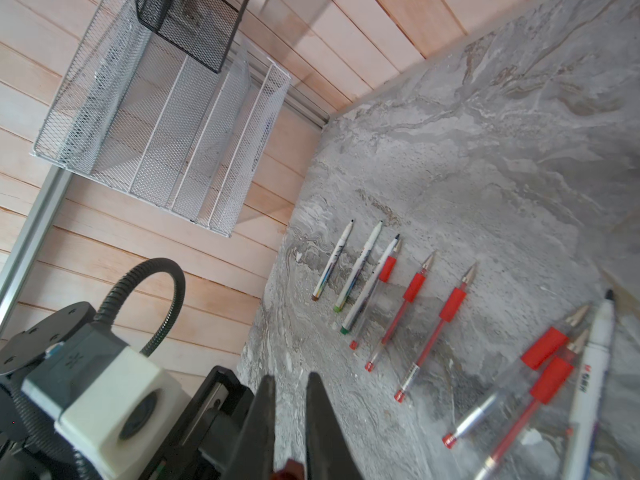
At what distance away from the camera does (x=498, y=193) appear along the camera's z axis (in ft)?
0.880

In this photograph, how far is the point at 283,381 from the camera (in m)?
0.436

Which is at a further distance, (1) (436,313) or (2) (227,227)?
(2) (227,227)

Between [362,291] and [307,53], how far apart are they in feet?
1.509

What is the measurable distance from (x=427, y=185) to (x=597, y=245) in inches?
6.43

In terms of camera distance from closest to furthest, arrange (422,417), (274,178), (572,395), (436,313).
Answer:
(572,395), (422,417), (436,313), (274,178)

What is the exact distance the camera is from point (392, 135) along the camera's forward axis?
1.419 ft

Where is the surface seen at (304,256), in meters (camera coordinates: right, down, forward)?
(-0.035, 0.029, 0.525)

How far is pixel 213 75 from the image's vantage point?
1.644 ft

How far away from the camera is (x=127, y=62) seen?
1.386 feet

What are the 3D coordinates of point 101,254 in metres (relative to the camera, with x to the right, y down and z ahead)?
(-0.434, 0.027, 0.487)

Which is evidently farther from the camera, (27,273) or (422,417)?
(27,273)

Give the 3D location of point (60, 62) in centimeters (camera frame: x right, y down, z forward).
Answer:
(-47.0, -30.0, 43.1)

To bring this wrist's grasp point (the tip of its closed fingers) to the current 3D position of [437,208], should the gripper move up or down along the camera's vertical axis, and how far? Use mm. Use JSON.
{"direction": "up", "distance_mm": 83}

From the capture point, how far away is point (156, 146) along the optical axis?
470 millimetres

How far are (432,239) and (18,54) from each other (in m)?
0.712

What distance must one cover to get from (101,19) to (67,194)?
0.932ft

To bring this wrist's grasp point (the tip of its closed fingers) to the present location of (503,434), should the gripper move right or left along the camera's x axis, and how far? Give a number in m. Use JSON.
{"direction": "right", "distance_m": 0.137}

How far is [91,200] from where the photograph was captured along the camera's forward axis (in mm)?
470

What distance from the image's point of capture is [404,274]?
320 mm

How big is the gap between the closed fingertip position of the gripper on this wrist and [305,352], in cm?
34.1

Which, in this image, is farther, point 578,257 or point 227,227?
point 227,227

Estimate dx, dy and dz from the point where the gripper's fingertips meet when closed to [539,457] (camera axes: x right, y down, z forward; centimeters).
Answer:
(14.8, 7.9, 9.3)

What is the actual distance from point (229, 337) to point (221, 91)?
0.507 m

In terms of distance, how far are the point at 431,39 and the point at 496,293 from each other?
1.270 feet

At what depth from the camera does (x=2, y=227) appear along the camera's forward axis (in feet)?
1.332

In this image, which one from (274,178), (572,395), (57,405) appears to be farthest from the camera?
(274,178)
